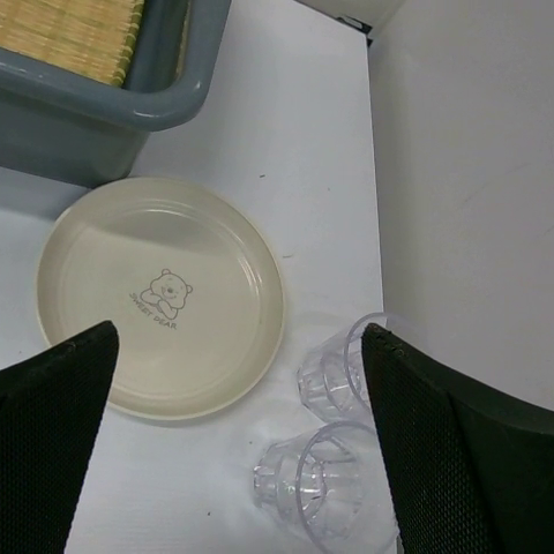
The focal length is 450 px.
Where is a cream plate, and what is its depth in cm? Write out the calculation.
Position in the image: (166, 300)
Edges: (71, 207), (254, 383)
Size in pixels = √((254 - 71)² + (383 - 207)²) = 254 px
Real size ≈ 19.9 cm
Distance = focal length × real size / size in pixels = 450 × 19.9 / 254 = 35.3 cm
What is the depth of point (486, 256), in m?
0.395
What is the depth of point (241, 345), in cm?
38.2
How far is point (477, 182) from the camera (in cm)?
42.1
